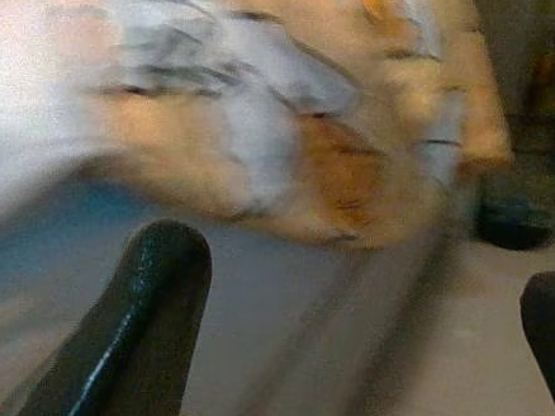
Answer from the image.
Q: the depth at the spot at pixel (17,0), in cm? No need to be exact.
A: ~38 centimetres
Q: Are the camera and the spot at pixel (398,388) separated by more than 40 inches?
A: no
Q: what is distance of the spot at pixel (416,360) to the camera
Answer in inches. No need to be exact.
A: ~34 inches
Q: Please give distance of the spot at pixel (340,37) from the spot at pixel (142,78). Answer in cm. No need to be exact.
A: ~20 centimetres
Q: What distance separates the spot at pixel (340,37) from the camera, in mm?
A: ~457 millimetres
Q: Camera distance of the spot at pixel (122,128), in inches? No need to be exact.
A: ~12 inches
